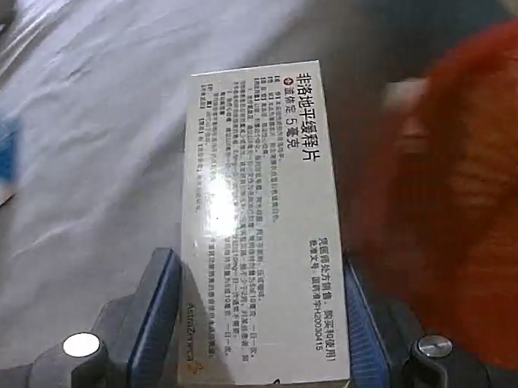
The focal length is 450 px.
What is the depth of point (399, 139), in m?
0.23
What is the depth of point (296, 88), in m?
0.14
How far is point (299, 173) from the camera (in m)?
0.12
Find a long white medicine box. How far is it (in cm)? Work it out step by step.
Pixel: (260, 218)
Opposite edges: (185, 267), (341, 257)
Apparent size = sqrt((341 - 185)^2 + (267 - 257)^2) = 156 px
Real size ≈ 4.1 cm
Distance = focal length * real size / apparent size = 450 * 4.1 / 156 = 11.8 cm
